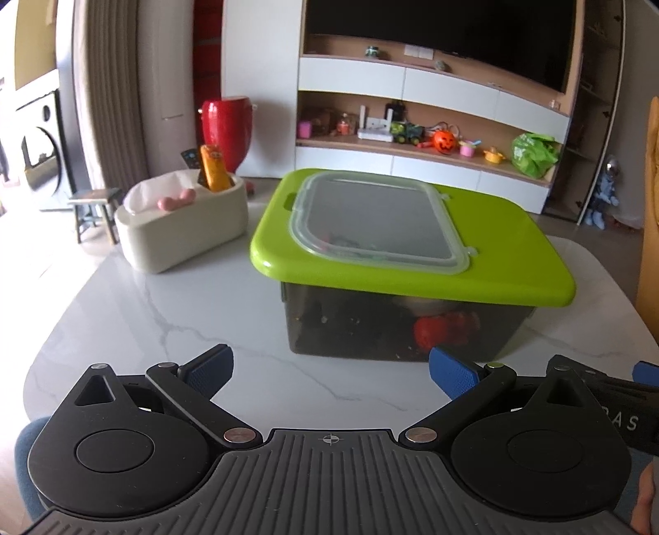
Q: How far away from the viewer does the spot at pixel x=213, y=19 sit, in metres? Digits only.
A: 1.295
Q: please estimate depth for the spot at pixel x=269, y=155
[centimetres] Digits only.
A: 171.3
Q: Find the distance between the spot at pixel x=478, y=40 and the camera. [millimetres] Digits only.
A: 1269
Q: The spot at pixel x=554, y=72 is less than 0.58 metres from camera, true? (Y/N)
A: N
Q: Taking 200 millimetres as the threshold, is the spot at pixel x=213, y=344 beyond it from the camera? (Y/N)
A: Y
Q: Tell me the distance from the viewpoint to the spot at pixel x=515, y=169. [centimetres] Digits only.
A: 171.7
